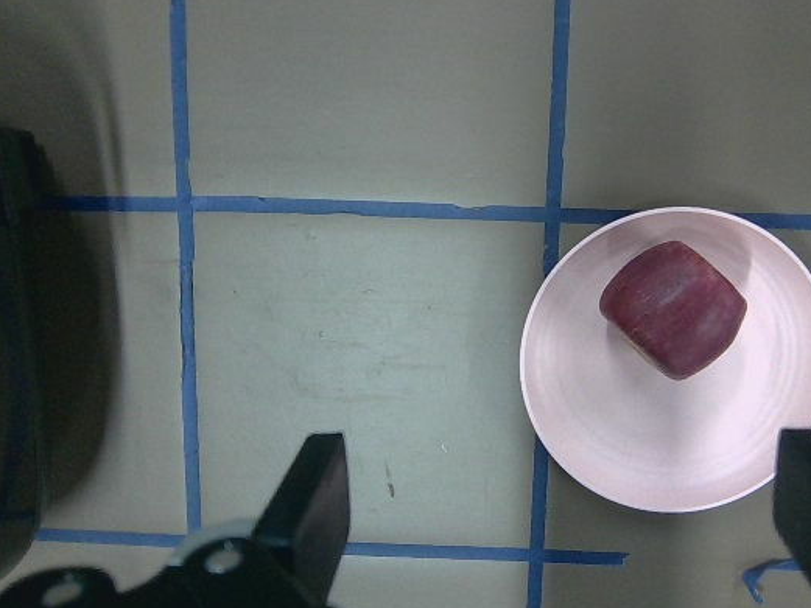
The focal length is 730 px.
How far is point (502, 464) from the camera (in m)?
0.502
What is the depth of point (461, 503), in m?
0.506
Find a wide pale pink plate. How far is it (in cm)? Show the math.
Location: (612, 442)
Endpoints: (573, 478), (777, 239)
Size in pixels = √((777 − 573)² + (478 − 239)²) = 314 px
Real size ≈ 19.9 cm
Depth = focal length × real size / size in pixels = 730 × 19.9 / 314 = 46.3 cm
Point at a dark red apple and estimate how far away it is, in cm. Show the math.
Location: (673, 308)
Endpoints: (628, 261), (721, 353)
Size in pixels = √((721 − 628)² + (353 − 261)²) = 131 px
Real size ≈ 7.4 cm
Depth = focal length × real size / size in pixels = 730 × 7.4 / 131 = 41.2 cm
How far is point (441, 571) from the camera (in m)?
0.514
